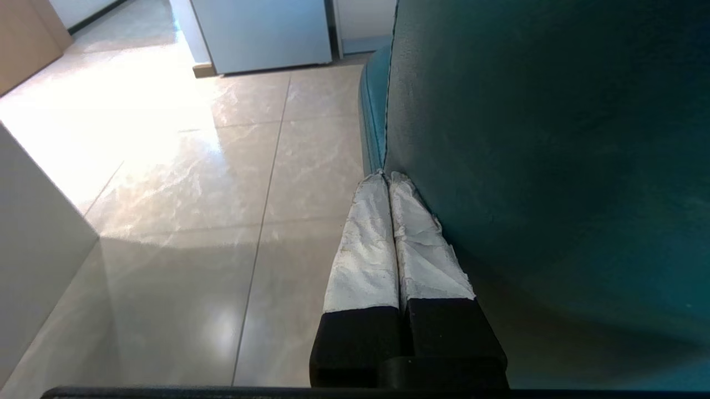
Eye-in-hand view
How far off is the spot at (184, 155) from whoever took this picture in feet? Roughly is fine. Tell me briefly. 5 feet, roughly.
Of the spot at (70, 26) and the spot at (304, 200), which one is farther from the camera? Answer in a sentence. The spot at (70, 26) lies farther out.
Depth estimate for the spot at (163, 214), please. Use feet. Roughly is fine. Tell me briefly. Somewhere near 4 feet.
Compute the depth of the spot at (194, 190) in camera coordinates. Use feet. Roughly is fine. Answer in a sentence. It's about 4 feet away.
